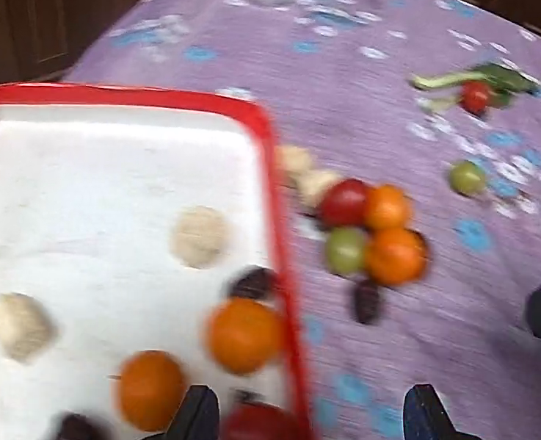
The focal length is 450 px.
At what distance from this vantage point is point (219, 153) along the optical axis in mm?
308

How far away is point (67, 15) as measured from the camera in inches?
51.66

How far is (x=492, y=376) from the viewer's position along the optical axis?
0.236m

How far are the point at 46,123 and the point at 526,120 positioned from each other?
462 millimetres

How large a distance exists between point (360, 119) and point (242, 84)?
0.103 metres

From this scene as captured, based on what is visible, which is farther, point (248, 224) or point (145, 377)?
point (248, 224)

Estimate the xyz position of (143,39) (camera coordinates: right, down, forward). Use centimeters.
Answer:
(-11.7, -16.7, 38.0)

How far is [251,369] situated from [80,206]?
0.463ft

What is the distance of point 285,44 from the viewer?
16.92 inches

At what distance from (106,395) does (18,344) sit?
4.9cm

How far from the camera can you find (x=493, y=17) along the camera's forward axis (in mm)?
617

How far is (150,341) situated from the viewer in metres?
0.215

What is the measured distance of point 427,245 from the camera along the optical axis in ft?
0.921

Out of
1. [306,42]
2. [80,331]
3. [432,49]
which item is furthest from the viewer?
[432,49]

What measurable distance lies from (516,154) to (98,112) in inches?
14.27

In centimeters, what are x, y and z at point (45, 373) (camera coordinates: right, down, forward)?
(-11.1, 7.0, 19.2)

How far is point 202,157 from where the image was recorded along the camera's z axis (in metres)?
0.301

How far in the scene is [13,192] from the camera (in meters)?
0.250

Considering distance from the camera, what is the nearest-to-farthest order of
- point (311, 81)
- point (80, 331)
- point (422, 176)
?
point (80, 331) < point (422, 176) < point (311, 81)

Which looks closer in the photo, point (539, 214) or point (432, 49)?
point (539, 214)

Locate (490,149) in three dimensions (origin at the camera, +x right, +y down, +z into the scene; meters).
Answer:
(0.201, -0.070, 0.381)

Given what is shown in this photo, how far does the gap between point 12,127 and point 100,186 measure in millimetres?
93

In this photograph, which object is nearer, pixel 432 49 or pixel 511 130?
pixel 511 130
